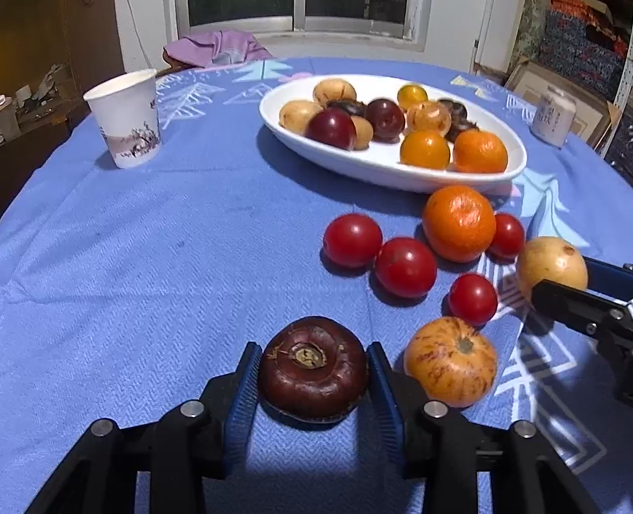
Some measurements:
> What depth would a depth sensor at the camera report for the surface at (x=100, y=389) (millimeters)? Just the number.
111
> does the surface at (x=442, y=216) sit closer to the lens than the surface at (x=481, y=411) does
(yes/no)
No.
> Which is the more distant of the surface at (x=283, y=447) and the surface at (x=535, y=172)?
surface at (x=535, y=172)
> Give the depth of the surface at (x=527, y=182) relative to the camera. Give it in millimeters. Just the number.
259
